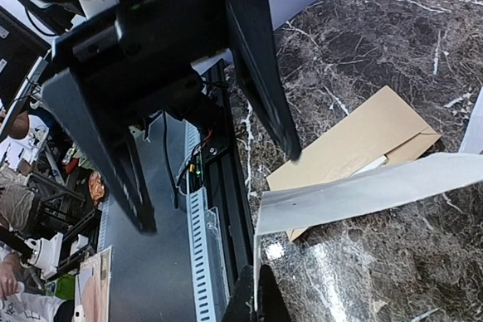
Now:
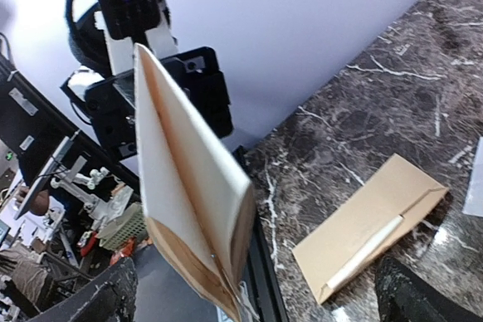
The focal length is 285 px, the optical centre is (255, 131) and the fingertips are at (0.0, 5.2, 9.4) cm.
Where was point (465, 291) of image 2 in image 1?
[444, 253]
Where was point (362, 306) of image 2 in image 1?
[334, 249]
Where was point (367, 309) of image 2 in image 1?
[339, 253]
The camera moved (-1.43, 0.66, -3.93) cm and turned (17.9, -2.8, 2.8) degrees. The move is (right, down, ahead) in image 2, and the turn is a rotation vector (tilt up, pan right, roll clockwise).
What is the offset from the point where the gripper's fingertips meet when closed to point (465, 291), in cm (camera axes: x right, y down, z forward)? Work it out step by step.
Match in image 1: (444, 253)
Lens distortion: too large to triangulate
Depth ≈ 20.2 cm
Right of the camera ≈ 21.4 cm
Down from the camera ≈ 16.2 cm
From the fingertips = (right, down, depth) - fingertips = (21.4, 16.2, 20.2) - (0.0, 5.2, 9.4) = (21.4, 11.0, 10.8) cm
Would the fingertips close on that exact spot? no
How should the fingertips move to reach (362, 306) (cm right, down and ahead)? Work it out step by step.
Match in image 1: (334, 249)
Lens distortion: too large to triangulate
Depth ≈ 27.5 cm
Right of the camera ≈ 12.5 cm
Down from the camera ≈ 20.5 cm
From the fingertips = (right, down, depth) - fingertips = (12.5, 20.5, 27.5) - (0.0, 5.2, 9.4) = (12.5, 15.3, 18.1) cm
Would the fingertips close on that exact spot? no
